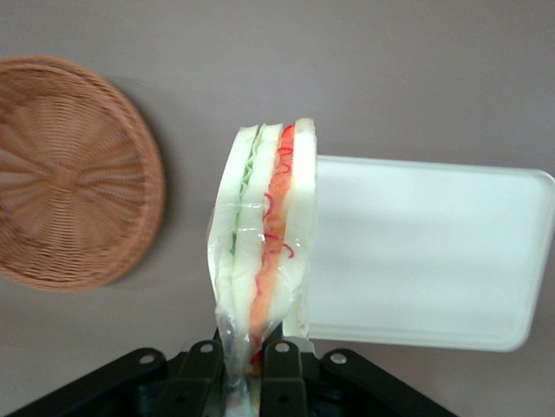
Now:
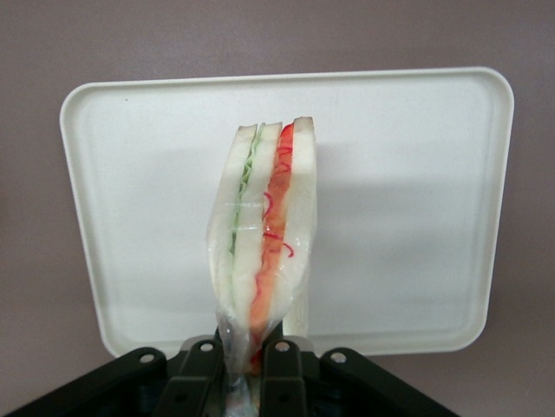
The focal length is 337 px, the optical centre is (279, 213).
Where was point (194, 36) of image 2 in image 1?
[369, 131]
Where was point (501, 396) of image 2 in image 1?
[534, 389]
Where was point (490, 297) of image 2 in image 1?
[532, 316]
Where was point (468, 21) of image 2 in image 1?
[537, 141]
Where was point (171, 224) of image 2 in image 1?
[330, 244]
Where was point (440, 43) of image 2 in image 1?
[518, 152]
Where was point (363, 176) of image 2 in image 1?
[459, 227]
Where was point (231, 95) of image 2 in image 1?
[385, 169]
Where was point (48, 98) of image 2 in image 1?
hidden
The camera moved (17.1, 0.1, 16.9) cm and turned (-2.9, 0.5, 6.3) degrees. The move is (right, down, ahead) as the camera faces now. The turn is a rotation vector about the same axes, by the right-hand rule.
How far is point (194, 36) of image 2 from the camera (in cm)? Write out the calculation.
Match in image 1: (369, 131)
Lens distortion: small
Without the rotation = (369, 131) rotated by (2.9, -0.5, -6.3) degrees = (357, 104)
Disparity in x = 357 - 194 = 163 px
Pixels from centre = 357 - 279 = 78 px
Depth = (focal length * move right - pixels from centre * move ahead) / disparity = (337 * 17.1 - 78 * 16.9) / 163 = (5762.7 - 1318.2) / 163 = 4444.5 / 163 = 27.3 cm
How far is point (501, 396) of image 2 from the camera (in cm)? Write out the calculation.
Match in image 1: (534, 389)
Lens distortion: small
Without the rotation = (534, 389) rotated by (2.9, -0.5, -6.3) degrees = (540, 339)
Disparity in y = 339 - 396 = -57 px
Pixels from centre = 339 - 213 = 126 px
Depth = (focal length * move down - pixels from centre * move ahead) / disparity = (337 * 0.1 - 126 * 16.9) / (-57) = (33.7 - 2129.4) / (-57) = -2095.7 / (-57) = 36.8 cm
